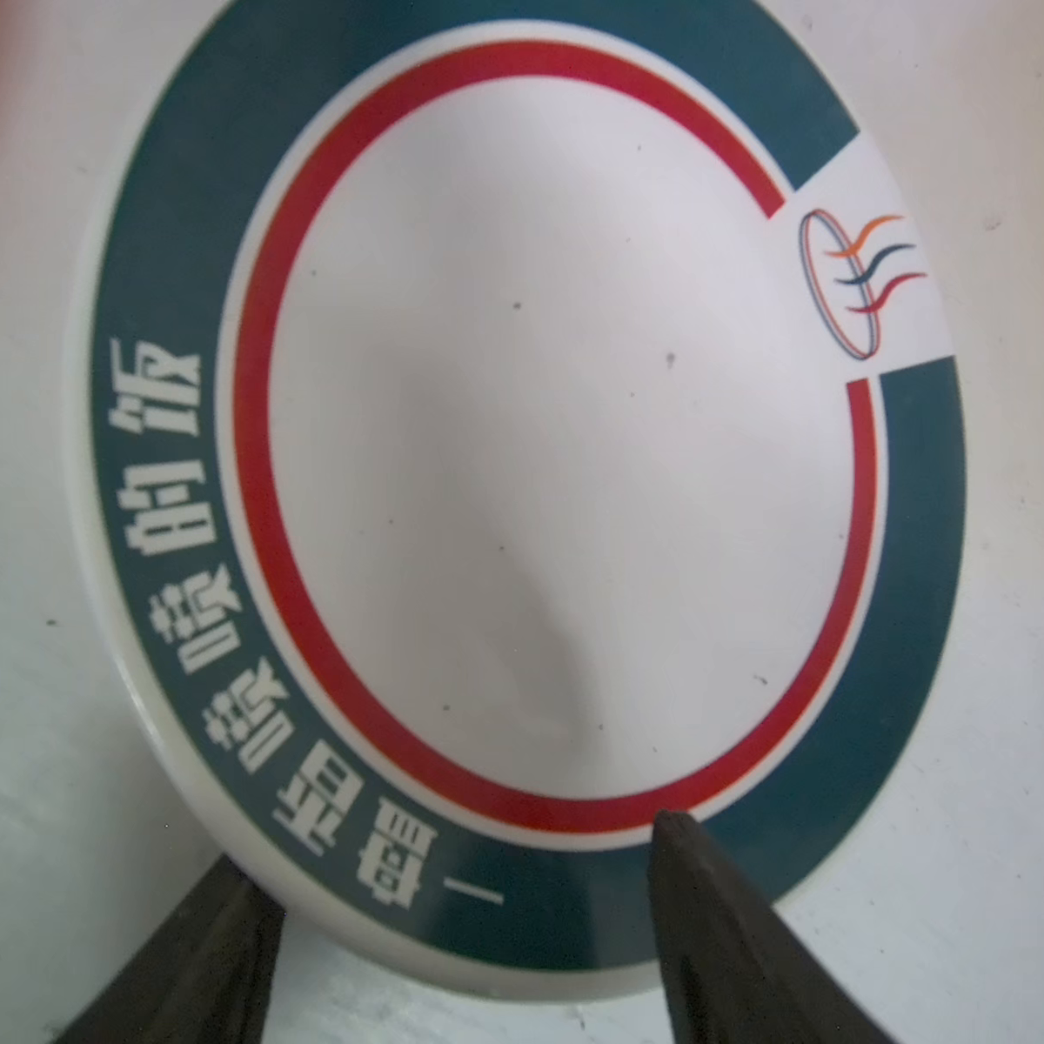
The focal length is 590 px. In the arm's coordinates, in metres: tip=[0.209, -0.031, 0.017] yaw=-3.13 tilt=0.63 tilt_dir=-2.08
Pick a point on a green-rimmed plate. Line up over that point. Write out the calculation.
Green-rimmed plate: pixel (552, 471)
Spot straight below the gripper: (454, 834)
Gap right in the image ≈ 0.020 m
Gap up in the image ≈ 0.060 m
Image right, in the arm's axes = (cos(yaw), sin(yaw)) = (cos(-3.13), sin(-3.13)) = (-1.000, -0.012)
Image up, in the arm's axes = (-sin(yaw), cos(yaw)) = (0.012, -1.000)
Move = gap right × image right + gap up × image up = 0.020 × (-1.000, -0.012) + 0.060 × (0.012, -1.000) = (-0.019, -0.060) m
Goal = tip + move = (0.209, -0.031) + (-0.019, -0.060) = (0.190, -0.091) m
Distance to move = √((-0.019)² + (-0.060)²) = 0.063 m
Lined up before moving (within 0.02 m)? 0.063 ≥ 0.02, so no
